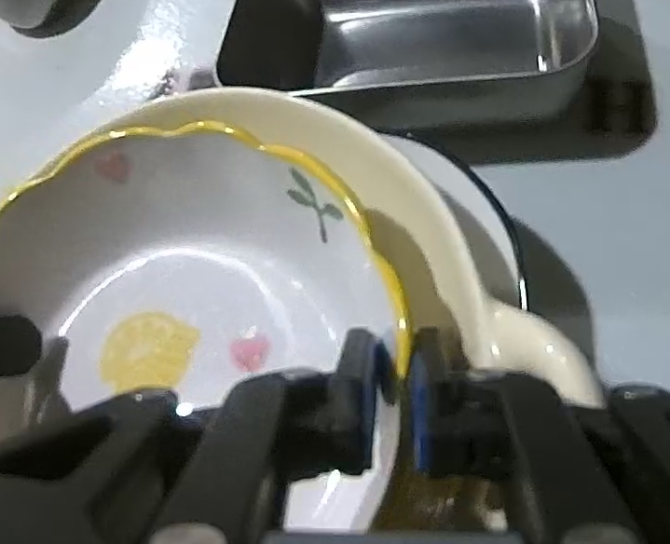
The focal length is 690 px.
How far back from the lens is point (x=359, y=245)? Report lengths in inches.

roughly 6.5 in

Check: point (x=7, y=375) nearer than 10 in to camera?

yes

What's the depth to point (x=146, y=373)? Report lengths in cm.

roughly 18.9 cm

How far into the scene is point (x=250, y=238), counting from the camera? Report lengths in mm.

roughly 187 mm

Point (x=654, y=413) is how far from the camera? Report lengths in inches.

roughly 3.1 in

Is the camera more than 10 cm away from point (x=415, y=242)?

yes

